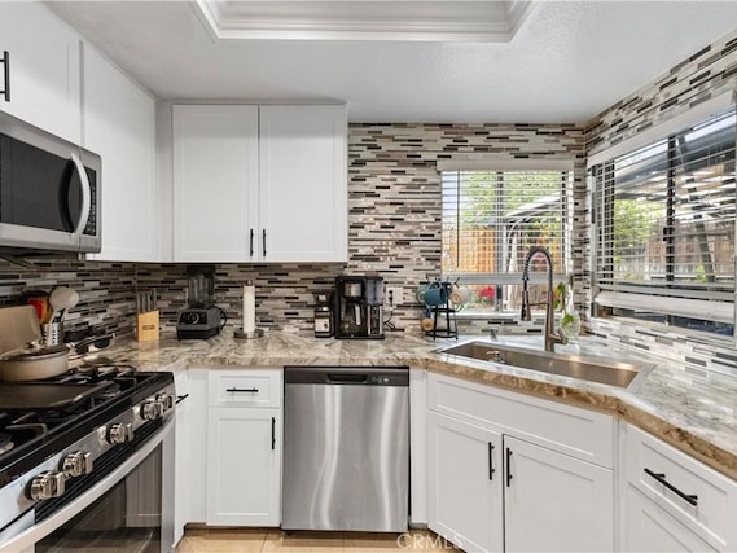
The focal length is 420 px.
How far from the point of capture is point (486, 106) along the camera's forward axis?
231 cm

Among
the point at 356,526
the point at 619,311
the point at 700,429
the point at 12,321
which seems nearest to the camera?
the point at 700,429

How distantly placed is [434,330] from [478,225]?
0.73m

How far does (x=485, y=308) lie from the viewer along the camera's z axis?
263 cm

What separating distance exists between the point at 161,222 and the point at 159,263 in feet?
1.12

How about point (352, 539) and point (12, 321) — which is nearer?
point (12, 321)

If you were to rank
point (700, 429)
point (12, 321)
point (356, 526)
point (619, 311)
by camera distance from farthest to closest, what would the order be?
point (619, 311), point (356, 526), point (12, 321), point (700, 429)

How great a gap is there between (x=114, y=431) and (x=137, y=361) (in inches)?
23.0

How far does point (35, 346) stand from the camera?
1.62m

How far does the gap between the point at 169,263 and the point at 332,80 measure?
1.40 meters

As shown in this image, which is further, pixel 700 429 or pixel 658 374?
pixel 658 374

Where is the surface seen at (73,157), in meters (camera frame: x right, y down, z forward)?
(-1.01, -0.41, 1.40)

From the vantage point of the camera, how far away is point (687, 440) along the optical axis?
107 centimetres

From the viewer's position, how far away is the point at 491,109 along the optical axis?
2354mm

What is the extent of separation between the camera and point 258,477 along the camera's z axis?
1900 mm

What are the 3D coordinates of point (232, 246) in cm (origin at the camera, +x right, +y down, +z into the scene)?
(-73, -16, 224)

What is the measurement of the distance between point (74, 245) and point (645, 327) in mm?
2455

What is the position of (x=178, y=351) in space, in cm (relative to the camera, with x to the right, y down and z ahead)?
(-90, 36, 196)

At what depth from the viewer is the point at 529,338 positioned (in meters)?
2.41

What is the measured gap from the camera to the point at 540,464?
155 cm

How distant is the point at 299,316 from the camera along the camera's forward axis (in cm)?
255

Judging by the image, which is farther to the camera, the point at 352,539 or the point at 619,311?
the point at 619,311

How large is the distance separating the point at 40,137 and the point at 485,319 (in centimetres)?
228
